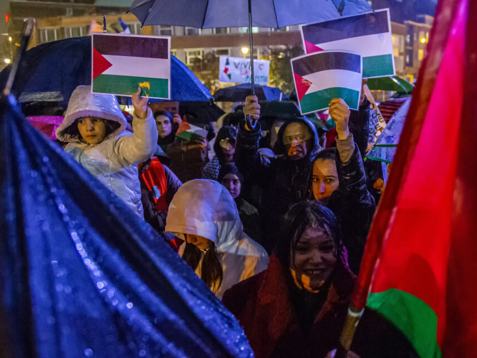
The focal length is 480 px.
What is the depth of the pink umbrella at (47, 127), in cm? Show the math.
Endpoints: (26, 118), (63, 119)
True span ≈ 35.3 cm
Span in pixels = sqrt((63 - 26)^2 + (119 - 118)^2) = 37 px
Distance from the camera = focal length * true span / span in pixels = 480 * 35.3 / 37 = 457.9 cm
